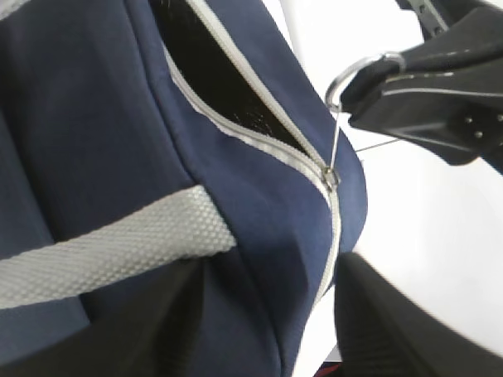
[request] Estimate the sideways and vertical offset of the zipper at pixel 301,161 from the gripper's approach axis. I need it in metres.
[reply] 0.008 metres to the right, then 0.037 metres up
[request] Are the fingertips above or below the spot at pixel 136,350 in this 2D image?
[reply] Above
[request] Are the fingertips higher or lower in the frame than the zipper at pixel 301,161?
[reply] Lower
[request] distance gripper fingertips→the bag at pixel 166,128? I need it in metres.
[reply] 0.060 metres
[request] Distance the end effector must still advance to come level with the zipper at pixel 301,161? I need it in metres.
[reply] 0.022 metres
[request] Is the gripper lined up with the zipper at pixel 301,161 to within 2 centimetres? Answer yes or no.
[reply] No
